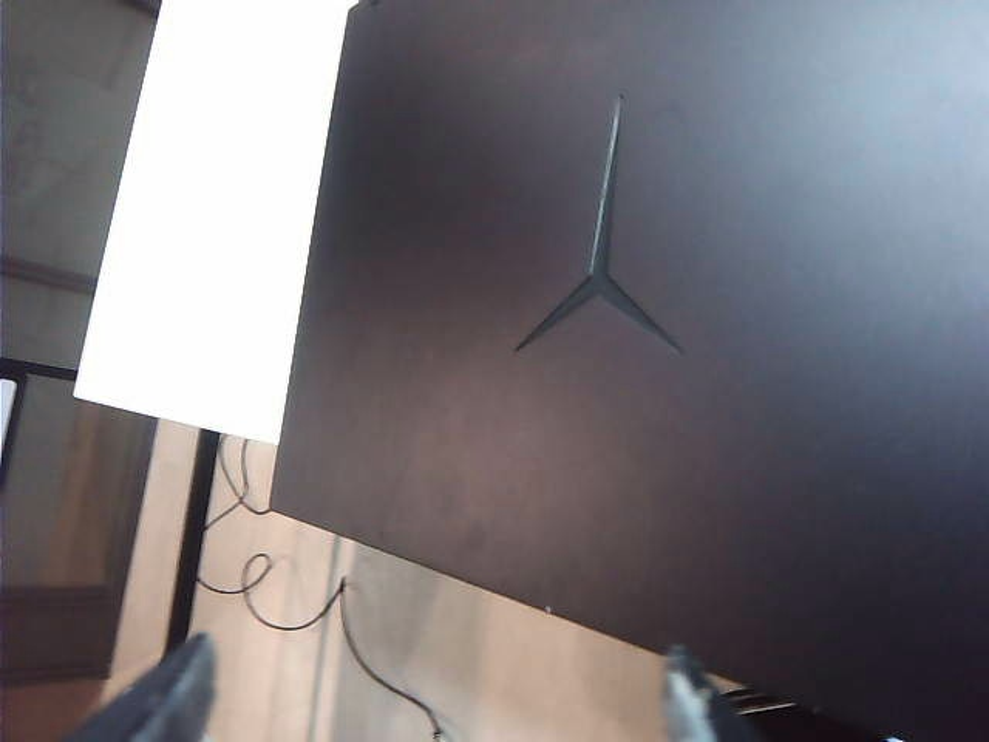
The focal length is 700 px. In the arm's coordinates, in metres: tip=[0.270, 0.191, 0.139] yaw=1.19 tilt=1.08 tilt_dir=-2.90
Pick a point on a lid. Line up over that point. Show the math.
Lid: at (742, 309)
Going straight down, the gripper lands at: (775, 615)
Gap right in the image ≈ -0.002 m
Gap up in the image ≈ 0.070 m
Image right, in the arm's axes = (cos(yaw), sin(yaw)) = (cos(1.19), sin(1.19)) = (0.372, 0.928)
Image up, in the arm's axes = (-sin(yaw), cos(yaw)) = (-0.928, 0.372)
Move = gap right * image right + gap up * image up = -0.002 * (0.372, 0.928) + 0.070 * (-0.928, 0.372) = (-0.066, 0.024) m
Target = tip + move = (0.270, 0.191) + (-0.066, 0.024) = (0.204, 0.215) m
Distance to move = sqrt((-0.066)^2 + 0.024^2) = 0.070 m
Lined up before moving (within 0.02 m)? 0.070 >= 0.02, so no
